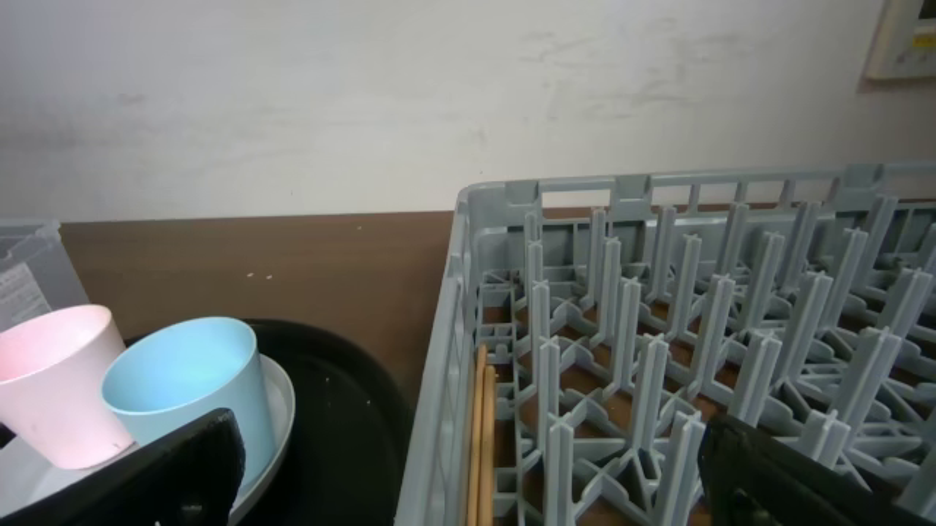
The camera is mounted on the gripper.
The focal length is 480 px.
(1) Does the claw lie to the left of the pink cup @ column 53, row 374 here? (Y/N)
Solution: N
(2) Is the blue cup @ column 186, row 373 right or left of the gripper's fingertips from this viewpoint?
Solution: Left
